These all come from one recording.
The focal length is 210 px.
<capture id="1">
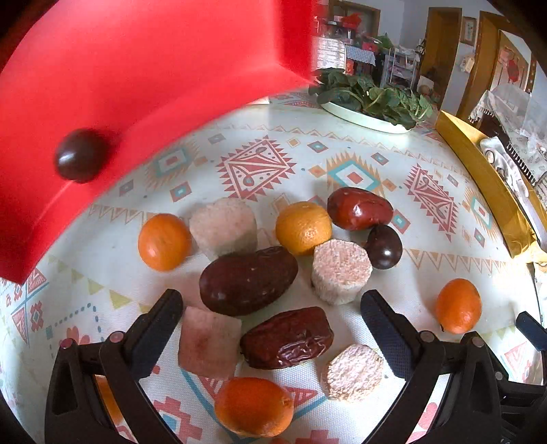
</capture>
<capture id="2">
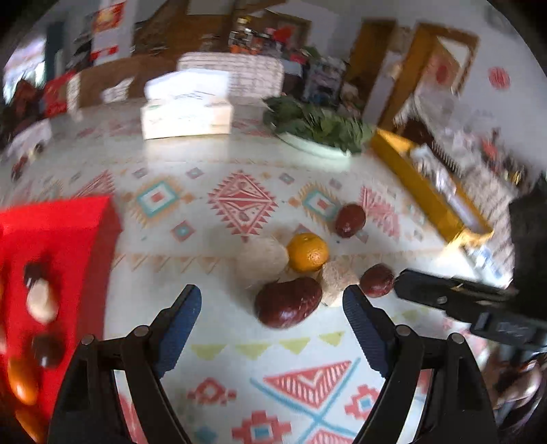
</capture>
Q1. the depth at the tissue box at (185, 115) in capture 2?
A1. 255 mm

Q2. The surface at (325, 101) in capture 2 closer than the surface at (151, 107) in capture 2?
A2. no

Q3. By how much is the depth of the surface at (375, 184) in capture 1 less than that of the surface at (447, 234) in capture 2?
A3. 75 mm

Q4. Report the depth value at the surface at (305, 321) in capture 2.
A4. 146 mm

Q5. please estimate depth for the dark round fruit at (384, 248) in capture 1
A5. 111 mm

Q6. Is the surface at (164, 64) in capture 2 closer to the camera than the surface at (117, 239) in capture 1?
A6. no

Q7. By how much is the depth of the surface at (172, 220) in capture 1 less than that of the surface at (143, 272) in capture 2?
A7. 22 mm

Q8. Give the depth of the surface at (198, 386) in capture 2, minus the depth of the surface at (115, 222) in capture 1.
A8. -48 mm

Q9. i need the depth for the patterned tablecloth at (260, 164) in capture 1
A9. 186 mm

